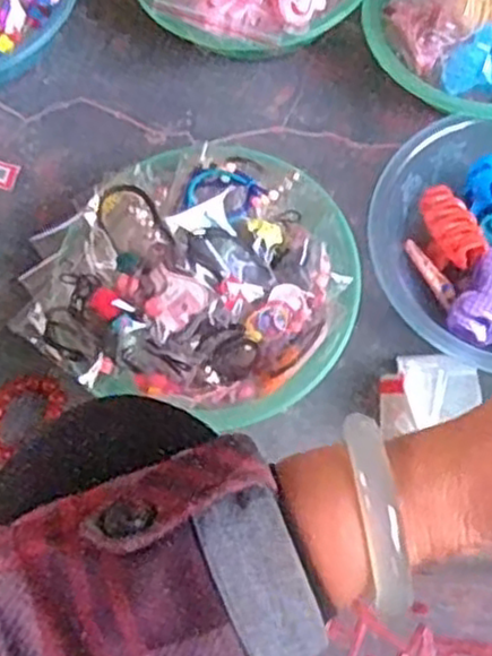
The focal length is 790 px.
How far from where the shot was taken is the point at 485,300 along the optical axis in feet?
2.079

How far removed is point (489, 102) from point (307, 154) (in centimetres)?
17.6

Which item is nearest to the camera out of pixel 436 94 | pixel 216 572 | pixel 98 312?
pixel 216 572

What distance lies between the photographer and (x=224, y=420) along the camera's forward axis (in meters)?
0.612

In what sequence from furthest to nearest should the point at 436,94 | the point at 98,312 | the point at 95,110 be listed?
the point at 95,110, the point at 436,94, the point at 98,312

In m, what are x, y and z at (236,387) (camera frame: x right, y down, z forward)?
(-0.006, 0.045, 0.609)

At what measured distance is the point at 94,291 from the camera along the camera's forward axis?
62.0 cm

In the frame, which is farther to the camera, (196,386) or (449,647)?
(449,647)

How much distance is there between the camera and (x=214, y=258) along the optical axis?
595 mm

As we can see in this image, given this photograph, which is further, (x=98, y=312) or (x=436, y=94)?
(x=436, y=94)

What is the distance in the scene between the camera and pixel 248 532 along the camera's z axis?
0.289m

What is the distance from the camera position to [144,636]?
0.930 ft

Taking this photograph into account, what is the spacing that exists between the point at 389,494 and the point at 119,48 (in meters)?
0.668

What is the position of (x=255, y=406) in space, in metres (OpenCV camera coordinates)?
(0.007, 0.059, 0.609)

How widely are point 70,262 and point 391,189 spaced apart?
270 mm

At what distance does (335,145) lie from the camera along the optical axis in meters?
0.748

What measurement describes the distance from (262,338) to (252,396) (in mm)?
45

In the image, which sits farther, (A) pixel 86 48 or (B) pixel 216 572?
(A) pixel 86 48

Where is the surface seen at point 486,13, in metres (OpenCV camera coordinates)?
(0.209, -0.273, 0.661)

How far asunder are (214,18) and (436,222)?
0.279m

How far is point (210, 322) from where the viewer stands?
589 millimetres

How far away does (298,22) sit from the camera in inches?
27.86
